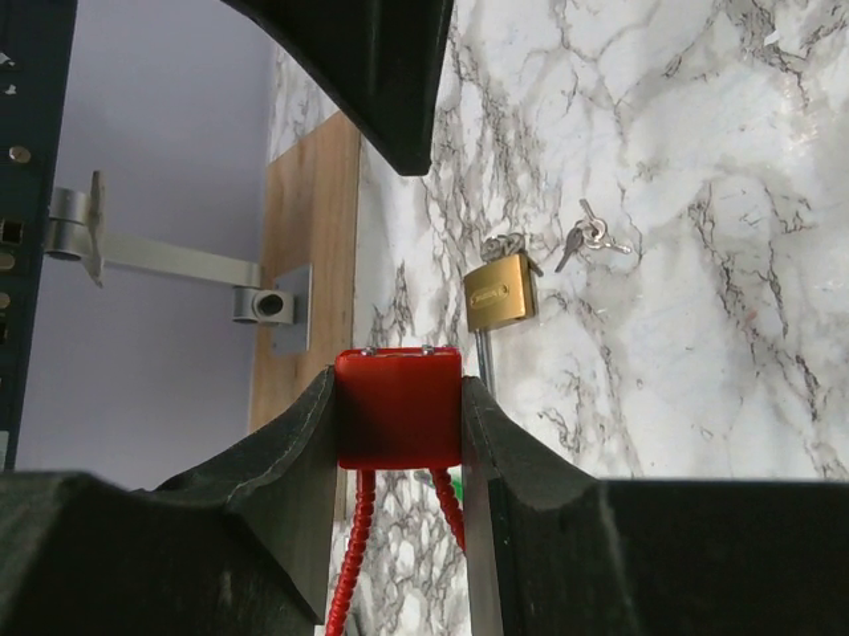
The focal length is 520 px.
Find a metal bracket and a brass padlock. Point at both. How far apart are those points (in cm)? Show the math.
Metal bracket: pixel (77, 237), depth ≈ 46.7 cm
Brass padlock: pixel (499, 288), depth ≈ 36.8 cm
Gap in the image plane ≈ 37.3 cm
Depth gap = 46.7 − 36.8 = 9.9 cm
Distance = √(gap in the image plane² + depth gap²) = √(37.3² + 9.9²) = 38.6 cm
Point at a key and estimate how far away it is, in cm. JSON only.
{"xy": [576, 235], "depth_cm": 34.2}
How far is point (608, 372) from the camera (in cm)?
31.5
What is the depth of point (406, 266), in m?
0.478
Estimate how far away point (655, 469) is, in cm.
28.6
